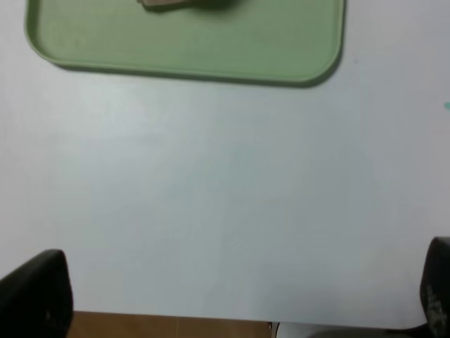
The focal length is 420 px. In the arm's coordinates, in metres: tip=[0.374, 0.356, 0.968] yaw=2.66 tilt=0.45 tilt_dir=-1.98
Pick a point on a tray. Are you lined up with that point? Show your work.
Tray: pixel (190, 48)
Going straight down, the gripper lands at: (241, 219)
Gap right in the image ≈ -0.043 m
Gap up in the image ≈ 0.149 m
Image right, in the arm's axes = (cos(yaw), sin(yaw)) = (cos(2.66), sin(2.66)) = (-0.886, 0.463)
Image up, in the arm's axes = (-sin(yaw), cos(yaw)) = (-0.463, -0.886)
Move = gap right * image right + gap up * image up = -0.043 * (-0.886, 0.463) + 0.149 * (-0.463, -0.886) = (-0.031, -0.152) m
New position = tip + move = (0.374, 0.356) + (-0.031, -0.152) = (0.343, 0.204) m
Length of the move = sqrt((-0.031)^2 + (-0.152)^2) = 0.155 m
Lined up (within 0.02 m)? 0.155 >= 0.02, so no
